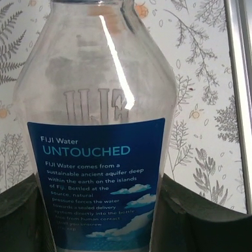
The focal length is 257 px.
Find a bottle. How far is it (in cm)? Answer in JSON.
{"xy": [99, 138], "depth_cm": 7.4}
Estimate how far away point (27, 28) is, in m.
0.346
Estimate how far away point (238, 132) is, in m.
0.287
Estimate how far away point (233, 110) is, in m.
0.290
